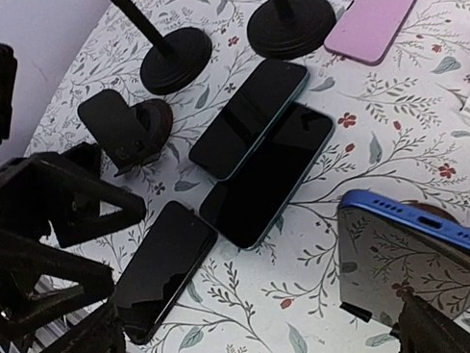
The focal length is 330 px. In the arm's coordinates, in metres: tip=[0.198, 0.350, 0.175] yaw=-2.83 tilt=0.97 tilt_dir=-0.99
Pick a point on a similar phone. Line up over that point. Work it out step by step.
Similar phone: at (400, 248)
Spot straight below the gripper: (340, 312)
Gap right in the image ~ 0.046 m
Gap up in the image ~ 0.023 m
Image right, in the arm's axes = (cos(yaw), sin(yaw)) = (cos(-2.83), sin(-2.83)) = (-0.952, -0.307)
Image up, in the arm's axes = (-sin(yaw), cos(yaw)) = (0.307, -0.952)
Move = gap right * image right + gap up * image up = 0.046 * (-0.952, -0.307) + 0.023 * (0.307, -0.952) = (-0.037, -0.036) m
Goal = tip + move = (0.198, 0.350) + (-0.037, -0.036) = (0.161, 0.314) m
Distance to move = sqrt((-0.037)**2 + (-0.036)**2) = 0.052 m
Lined up already (within 0.02 m)? 0.052 >= 0.02, so no
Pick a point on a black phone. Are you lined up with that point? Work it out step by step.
Black phone: at (180, 240)
Spot straight below the gripper: (340, 312)
Gap right in the image ~ -0.146 m
Gap up in the image ~ 0.071 m
Image right, in the arm's axes = (cos(yaw), sin(yaw)) = (cos(-2.83), sin(-2.83)) = (-0.952, -0.307)
Image up, in the arm's axes = (-sin(yaw), cos(yaw)) = (0.307, -0.952)
Move = gap right * image right + gap up * image up = -0.146 * (-0.952, -0.307) + 0.071 * (0.307, -0.952) = (0.161, -0.023) m
Goal = tip + move = (0.198, 0.350) + (0.161, -0.023) = (0.359, 0.327) m
Distance to move = sqrt(0.161**2 + (-0.023)**2) = 0.163 m
Lined up (within 0.02 m)? 0.163 >= 0.02, so no
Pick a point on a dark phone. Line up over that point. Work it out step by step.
Dark phone: at (273, 85)
Spot straight below the gripper: (340, 312)
Gap right in the image ~ -0.042 m
Gap up in the image ~ 0.222 m
Image right, in the arm's axes = (cos(yaw), sin(yaw)) = (cos(-2.83), sin(-2.83)) = (-0.952, -0.307)
Image up, in the arm's axes = (-sin(yaw), cos(yaw)) = (0.307, -0.952)
Move = gap right * image right + gap up * image up = -0.042 * (-0.952, -0.307) + 0.222 * (0.307, -0.952) = (0.108, -0.198) m
Goal = tip + move = (0.198, 0.350) + (0.108, -0.198) = (0.306, 0.152) m
Distance to move = sqrt(0.108**2 + (-0.198)**2) = 0.226 m
Lined up already (within 0.02 m)? 0.226 >= 0.02, so no
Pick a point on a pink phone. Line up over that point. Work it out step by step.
Pink phone: at (363, 36)
Spot straight below the gripper: (340, 312)
Gap right in the image ~ 0.063 m
Gap up in the image ~ 0.268 m
Image right, in the arm's axes = (cos(yaw), sin(yaw)) = (cos(-2.83), sin(-2.83)) = (-0.952, -0.307)
Image up, in the arm's axes = (-sin(yaw), cos(yaw)) = (0.307, -0.952)
Move = gap right * image right + gap up * image up = 0.063 * (-0.952, -0.307) + 0.268 * (0.307, -0.952) = (0.022, -0.274) m
Goal = tip + move = (0.198, 0.350) + (0.022, -0.274) = (0.220, 0.076) m
Distance to move = sqrt(0.022**2 + (-0.274)**2) = 0.275 m
Lined up already (within 0.02 m)? 0.275 >= 0.02, so no
